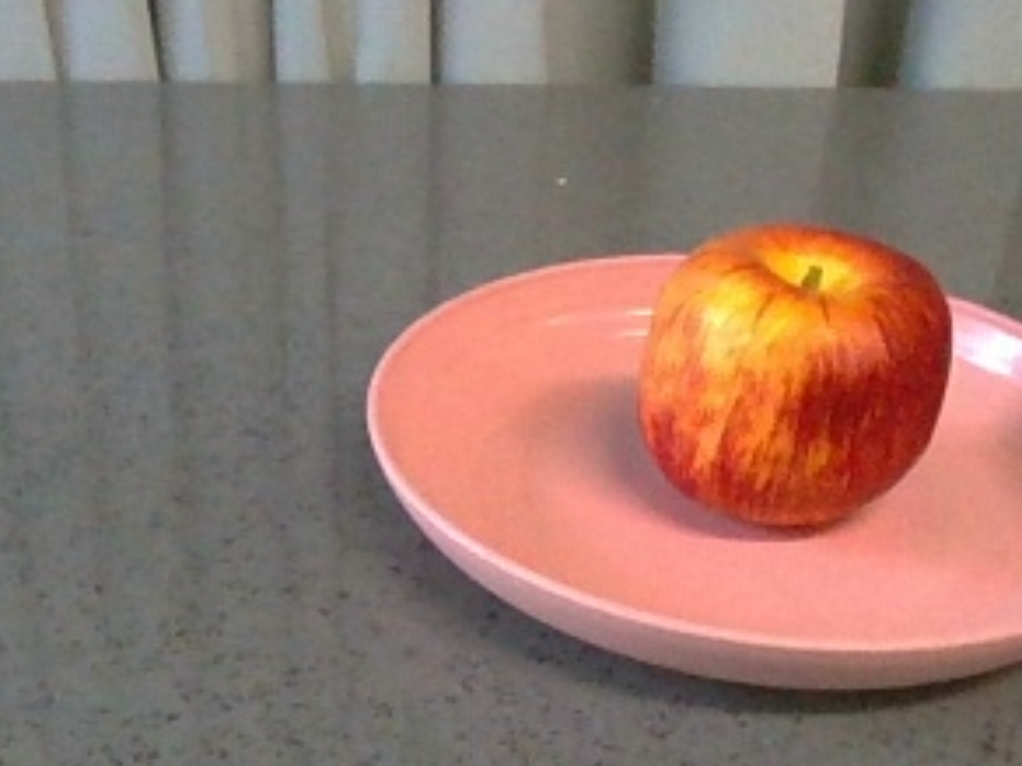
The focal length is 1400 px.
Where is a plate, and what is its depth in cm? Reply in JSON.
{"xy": [516, 421], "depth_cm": 37.4}
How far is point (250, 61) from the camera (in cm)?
71.5
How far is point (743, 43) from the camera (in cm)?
70.3
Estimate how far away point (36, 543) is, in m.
0.34
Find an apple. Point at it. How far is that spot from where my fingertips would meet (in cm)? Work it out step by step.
Where the fingertips would meet: pixel (548, 755), depth ≈ 10.2 cm
Apple: pixel (799, 369), depth ≈ 30.1 cm
Forward = object depth - fingertip depth = 30.1 - 10.2 = 19.9 cm
Right of the fingertips ≈ 7.1 cm
Down from the fingertips ≈ -4.1 cm
Distance = √(forward² + right² + down²) = √(19.9² + 7.1² + (-4.1)²) = 21.5 cm
